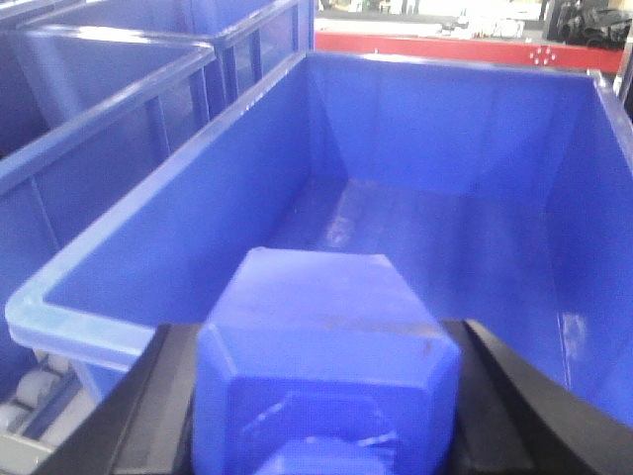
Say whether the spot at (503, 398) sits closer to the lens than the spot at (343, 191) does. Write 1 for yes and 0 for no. 1
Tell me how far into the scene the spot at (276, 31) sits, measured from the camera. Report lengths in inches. Roughly 32.4in.
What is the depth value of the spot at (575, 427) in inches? Roughly 2.7in.
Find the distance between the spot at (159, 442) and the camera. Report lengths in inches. Roughly 2.7in.
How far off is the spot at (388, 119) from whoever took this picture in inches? Roughly 23.7in.
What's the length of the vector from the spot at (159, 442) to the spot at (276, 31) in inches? Roughly 32.7in.
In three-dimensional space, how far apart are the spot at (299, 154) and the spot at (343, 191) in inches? Roughly 3.0in.
